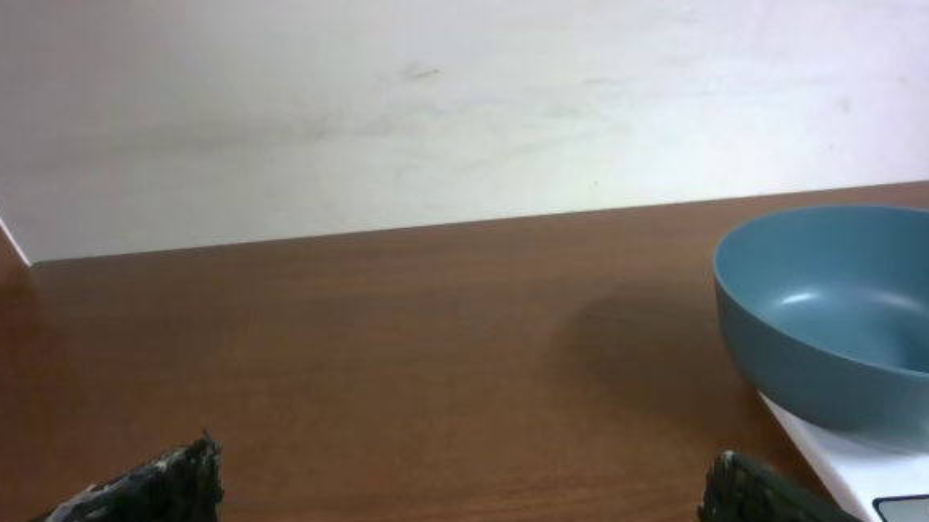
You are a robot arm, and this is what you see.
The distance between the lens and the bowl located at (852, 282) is 339 mm.
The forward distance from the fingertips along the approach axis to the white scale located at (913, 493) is 107 mm.
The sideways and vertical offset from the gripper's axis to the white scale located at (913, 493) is 208 mm right and 120 mm down.
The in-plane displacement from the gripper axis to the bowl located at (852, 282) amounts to 248 mm right and 71 mm down.
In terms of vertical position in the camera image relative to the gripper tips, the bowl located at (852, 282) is further up.
